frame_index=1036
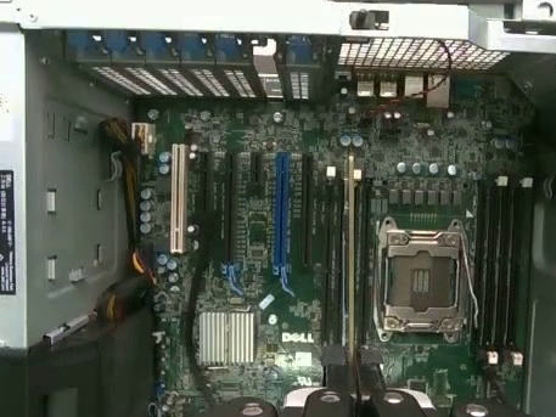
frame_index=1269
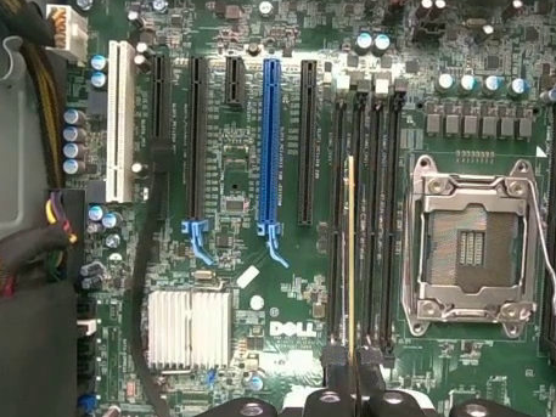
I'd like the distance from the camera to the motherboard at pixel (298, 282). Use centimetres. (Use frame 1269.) 27.3
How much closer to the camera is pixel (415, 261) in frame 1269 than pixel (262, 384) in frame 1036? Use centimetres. 13.2
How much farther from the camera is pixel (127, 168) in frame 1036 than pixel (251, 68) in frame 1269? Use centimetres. 10.4
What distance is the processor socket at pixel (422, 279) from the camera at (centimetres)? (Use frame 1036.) 38.4
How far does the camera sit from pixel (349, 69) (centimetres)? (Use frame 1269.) 26.7
